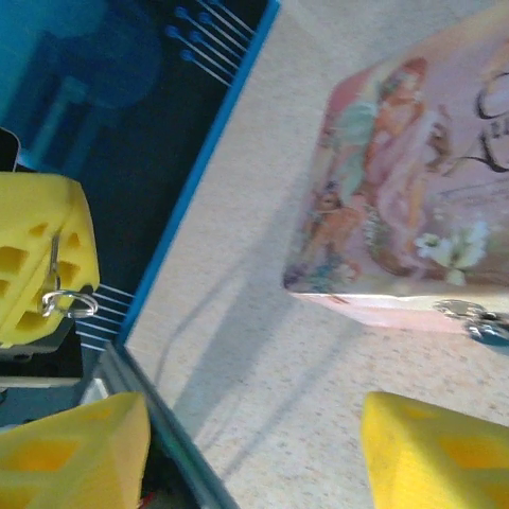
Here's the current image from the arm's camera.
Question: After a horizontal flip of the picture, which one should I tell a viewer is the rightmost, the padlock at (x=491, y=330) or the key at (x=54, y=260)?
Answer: The key.

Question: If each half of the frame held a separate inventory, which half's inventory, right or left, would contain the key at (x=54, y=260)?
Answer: Left.

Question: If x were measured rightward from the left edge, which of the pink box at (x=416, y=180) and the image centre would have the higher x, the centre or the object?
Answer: The object.

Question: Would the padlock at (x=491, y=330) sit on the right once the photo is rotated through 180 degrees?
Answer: No.

